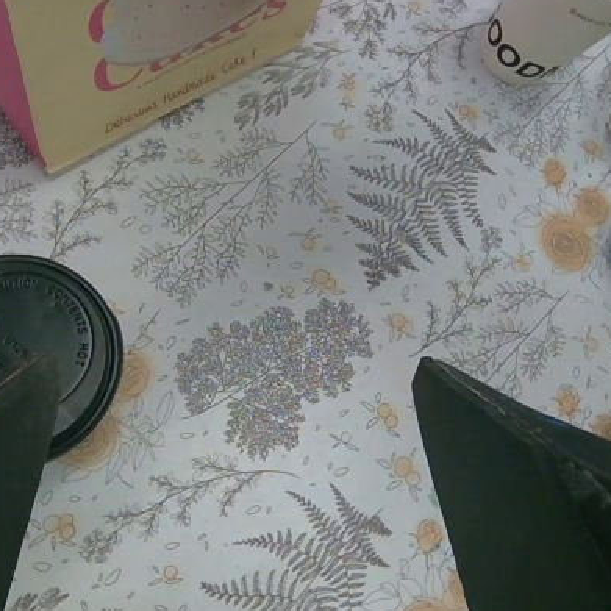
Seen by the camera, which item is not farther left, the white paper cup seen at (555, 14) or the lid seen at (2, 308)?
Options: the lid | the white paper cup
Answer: the white paper cup
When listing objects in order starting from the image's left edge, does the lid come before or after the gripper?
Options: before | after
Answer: before
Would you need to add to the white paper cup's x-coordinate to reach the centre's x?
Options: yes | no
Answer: no
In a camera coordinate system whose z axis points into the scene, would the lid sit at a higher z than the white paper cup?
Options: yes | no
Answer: no
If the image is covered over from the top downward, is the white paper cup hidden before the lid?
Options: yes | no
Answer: yes
